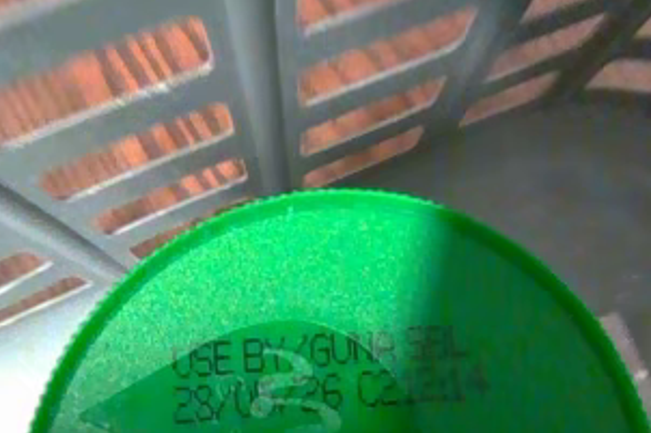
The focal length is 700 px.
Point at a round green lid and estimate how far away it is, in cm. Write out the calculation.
Pixel: (339, 412)
Opposite edges: (42, 403), (641, 403)
Apparent span = 641 - 42 = 599 px
True span: about 6.3 cm
Depth = focal length * true span / apparent span = 700 * 6.3 / 599 = 7.4 cm
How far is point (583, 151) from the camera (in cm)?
17.0
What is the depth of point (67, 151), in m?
0.083
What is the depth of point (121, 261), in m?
0.137
